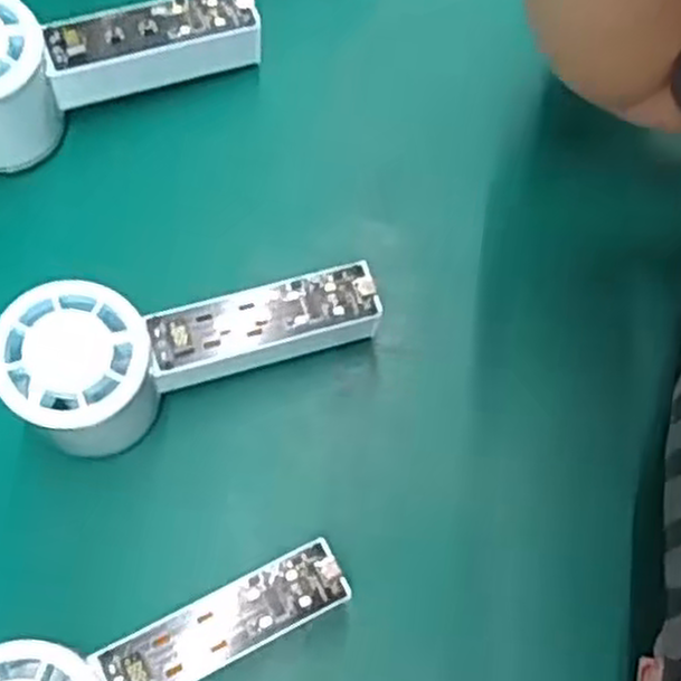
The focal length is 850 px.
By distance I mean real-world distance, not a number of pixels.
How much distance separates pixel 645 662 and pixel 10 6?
1.242ft

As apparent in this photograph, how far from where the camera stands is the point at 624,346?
38.6 centimetres

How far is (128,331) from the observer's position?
32.6 cm

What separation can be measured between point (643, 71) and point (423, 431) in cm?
17.1

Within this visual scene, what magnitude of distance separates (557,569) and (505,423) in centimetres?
7.0

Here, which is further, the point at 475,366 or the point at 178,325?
the point at 475,366

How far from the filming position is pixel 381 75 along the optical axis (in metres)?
0.443

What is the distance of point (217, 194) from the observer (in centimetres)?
41.2

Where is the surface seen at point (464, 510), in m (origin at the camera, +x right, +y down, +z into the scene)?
(0.057, 0.078, 0.385)

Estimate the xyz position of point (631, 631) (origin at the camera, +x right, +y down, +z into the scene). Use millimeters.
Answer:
(126, 126, 356)

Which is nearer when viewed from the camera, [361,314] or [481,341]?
[361,314]

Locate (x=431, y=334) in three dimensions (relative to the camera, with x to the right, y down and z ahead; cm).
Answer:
(4.1, -0.2, 38.6)

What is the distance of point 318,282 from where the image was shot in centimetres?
35.8

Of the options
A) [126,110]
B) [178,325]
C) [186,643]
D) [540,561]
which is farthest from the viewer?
[126,110]

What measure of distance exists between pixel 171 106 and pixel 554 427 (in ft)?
0.775

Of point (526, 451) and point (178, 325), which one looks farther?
point (526, 451)

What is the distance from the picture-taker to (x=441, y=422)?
387 mm

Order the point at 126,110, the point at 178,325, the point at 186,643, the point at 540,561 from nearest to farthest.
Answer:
the point at 186,643 → the point at 178,325 → the point at 540,561 → the point at 126,110

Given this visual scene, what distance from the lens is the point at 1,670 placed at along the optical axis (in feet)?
0.934

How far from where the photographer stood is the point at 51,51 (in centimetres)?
38.3

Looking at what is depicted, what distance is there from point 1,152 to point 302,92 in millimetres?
147

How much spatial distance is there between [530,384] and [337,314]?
9.9 centimetres

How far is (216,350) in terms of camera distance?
344mm
